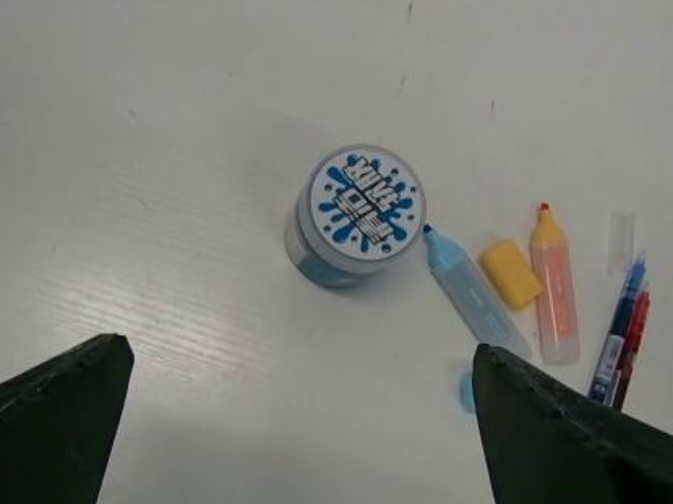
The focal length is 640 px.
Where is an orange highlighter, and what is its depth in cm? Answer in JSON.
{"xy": [552, 264], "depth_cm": 40.0}
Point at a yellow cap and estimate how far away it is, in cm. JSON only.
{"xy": [505, 264], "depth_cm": 39.0}
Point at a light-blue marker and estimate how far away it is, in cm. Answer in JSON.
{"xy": [458, 276], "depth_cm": 38.6}
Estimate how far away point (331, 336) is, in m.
0.38
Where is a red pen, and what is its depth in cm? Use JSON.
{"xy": [634, 334], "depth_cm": 41.2}
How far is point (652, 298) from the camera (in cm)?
42.4
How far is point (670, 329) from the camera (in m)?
0.42
